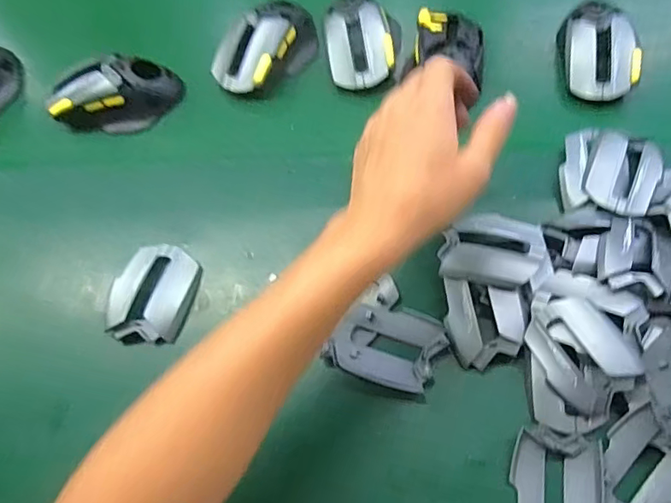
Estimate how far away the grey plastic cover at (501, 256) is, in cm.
41.3
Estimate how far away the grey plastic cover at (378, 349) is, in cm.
40.7
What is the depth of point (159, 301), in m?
0.416
